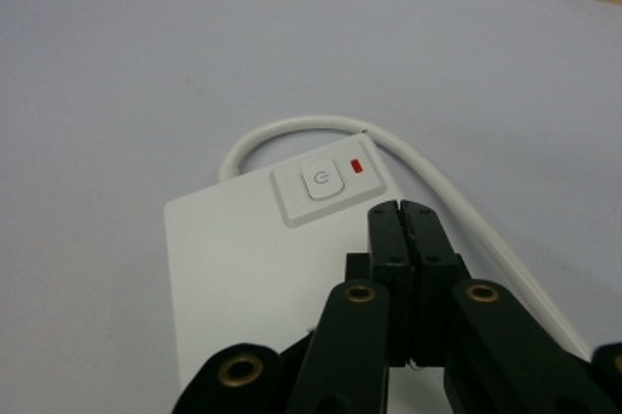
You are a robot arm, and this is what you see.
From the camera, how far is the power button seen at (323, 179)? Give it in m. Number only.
0.14
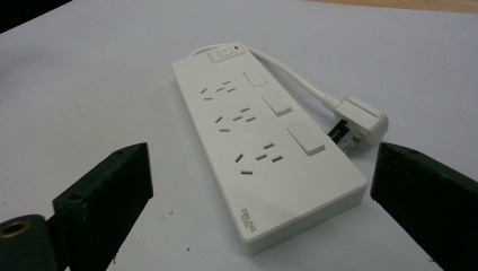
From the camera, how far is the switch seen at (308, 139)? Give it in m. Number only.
0.17
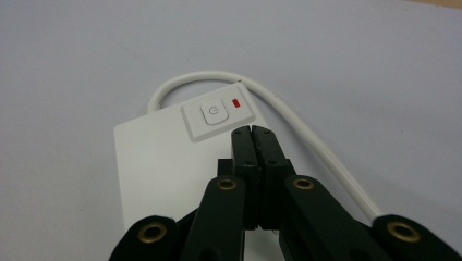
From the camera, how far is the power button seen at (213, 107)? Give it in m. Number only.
0.14
